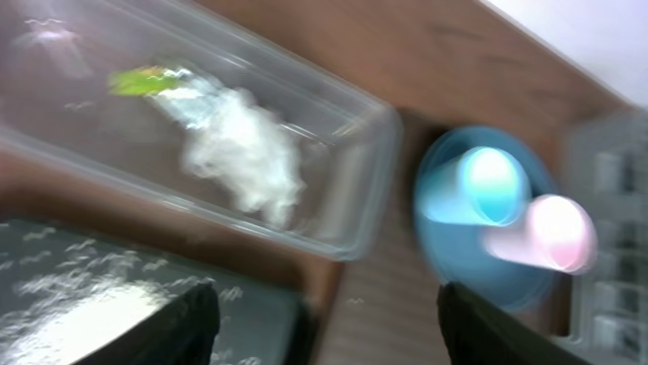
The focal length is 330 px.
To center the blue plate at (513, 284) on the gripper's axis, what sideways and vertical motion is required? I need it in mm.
215 mm right; 197 mm down
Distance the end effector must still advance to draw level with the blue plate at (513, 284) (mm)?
about 215 mm
